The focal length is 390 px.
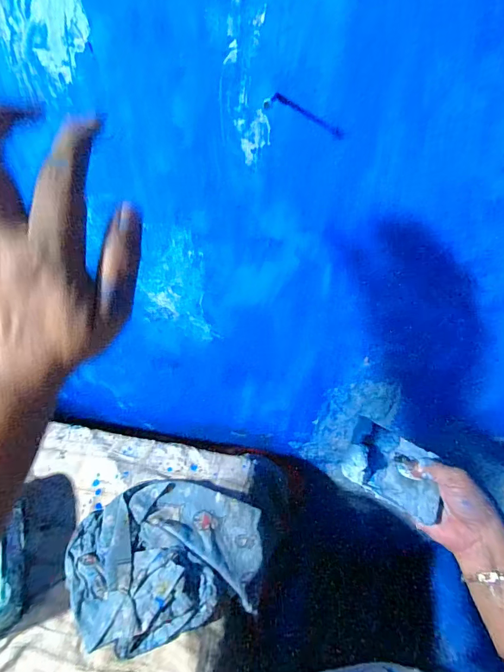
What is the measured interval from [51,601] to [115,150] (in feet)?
2.135

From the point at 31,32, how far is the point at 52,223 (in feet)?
0.776

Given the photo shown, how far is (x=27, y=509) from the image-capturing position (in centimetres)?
59.9

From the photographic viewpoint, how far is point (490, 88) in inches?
11.16

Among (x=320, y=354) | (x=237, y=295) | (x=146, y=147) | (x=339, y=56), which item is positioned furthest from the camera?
(x=320, y=354)

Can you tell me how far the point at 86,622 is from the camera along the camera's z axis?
531 millimetres

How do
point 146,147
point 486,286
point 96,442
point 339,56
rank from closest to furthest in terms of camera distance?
point 339,56 < point 146,147 < point 486,286 < point 96,442

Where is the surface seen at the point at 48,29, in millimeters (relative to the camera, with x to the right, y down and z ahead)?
(-159, -240, 305)

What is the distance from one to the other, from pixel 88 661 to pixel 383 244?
64.0cm

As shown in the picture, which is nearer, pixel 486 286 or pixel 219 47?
pixel 219 47

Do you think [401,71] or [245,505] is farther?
[245,505]

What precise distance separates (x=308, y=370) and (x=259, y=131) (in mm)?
351

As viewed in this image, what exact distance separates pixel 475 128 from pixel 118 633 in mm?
686

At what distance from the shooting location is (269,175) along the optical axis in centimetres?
36.0

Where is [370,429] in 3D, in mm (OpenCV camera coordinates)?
(136, 107, 446)

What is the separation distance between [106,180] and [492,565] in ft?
1.751

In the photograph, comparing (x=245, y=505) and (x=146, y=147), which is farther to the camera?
(x=245, y=505)

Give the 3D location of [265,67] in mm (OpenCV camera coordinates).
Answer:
(10, -204, 296)

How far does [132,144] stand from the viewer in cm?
36.6

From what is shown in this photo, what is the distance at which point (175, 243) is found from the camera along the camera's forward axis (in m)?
0.439

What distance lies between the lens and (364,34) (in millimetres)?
274

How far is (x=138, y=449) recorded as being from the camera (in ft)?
2.262

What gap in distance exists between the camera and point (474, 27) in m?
0.261
